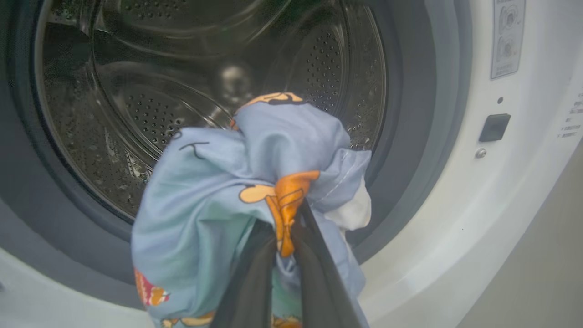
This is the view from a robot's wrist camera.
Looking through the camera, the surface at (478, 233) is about 20.6 centimeters away.
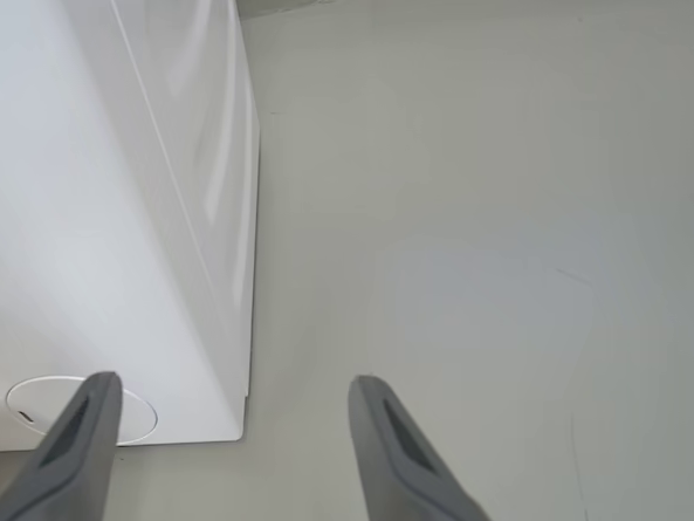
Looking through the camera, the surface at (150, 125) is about 25.3 centimeters away.
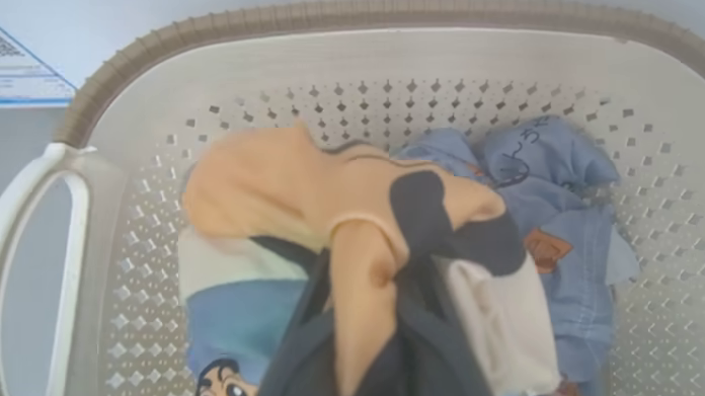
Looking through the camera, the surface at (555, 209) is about 25.2 centimeters away.
